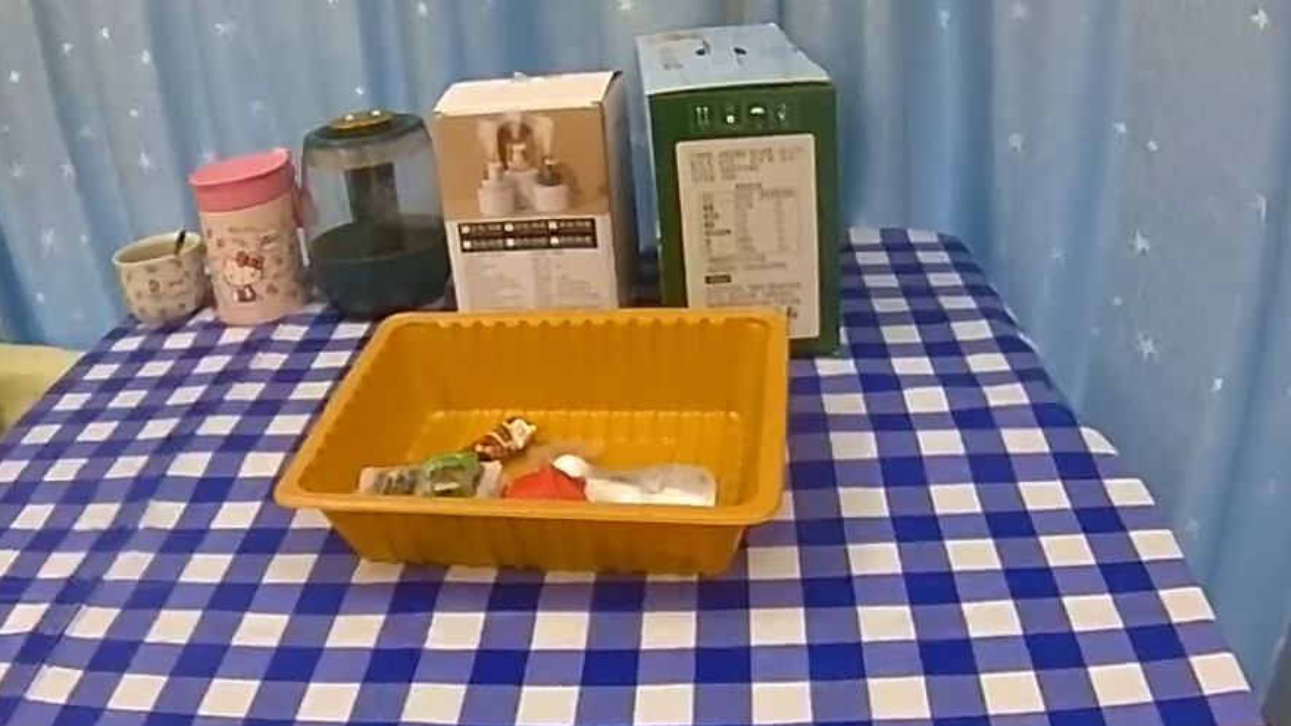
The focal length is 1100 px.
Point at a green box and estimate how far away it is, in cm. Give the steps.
Position in the image: (744, 116)
Endpoints: (655, 198), (839, 186)
Apparent size = sqrt((839 - 655)^2 + (198 - 186)^2) = 184 px
Actual size: about 12.6 cm
Depth = focal length * actual size / apparent size = 1100 * 12.6 / 184 = 75.3 cm
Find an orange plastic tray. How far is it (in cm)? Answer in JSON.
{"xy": [630, 388], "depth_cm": 72.6}
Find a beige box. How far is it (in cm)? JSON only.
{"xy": [531, 156], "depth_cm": 80.7}
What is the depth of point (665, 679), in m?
0.534
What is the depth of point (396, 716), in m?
0.527
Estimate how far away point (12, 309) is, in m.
1.525
